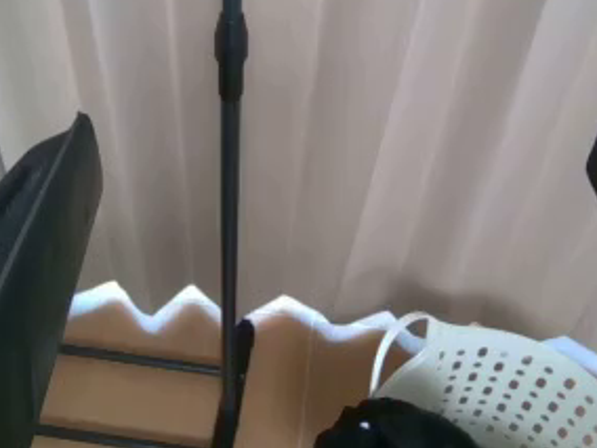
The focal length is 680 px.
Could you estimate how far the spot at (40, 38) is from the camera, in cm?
95.9 centimeters.

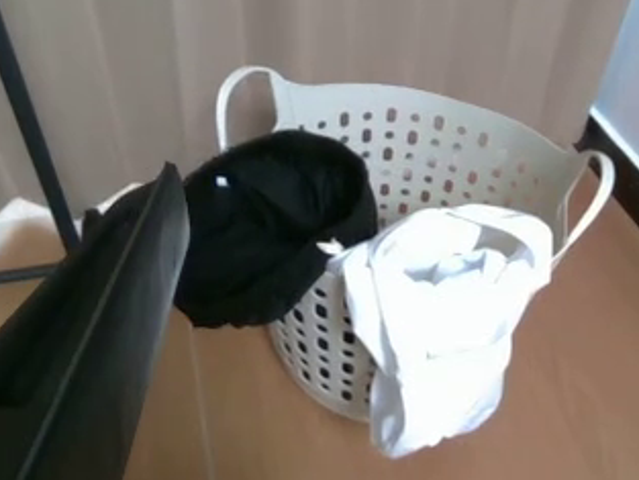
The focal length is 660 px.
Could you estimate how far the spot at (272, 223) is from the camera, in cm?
74.1 centimeters.

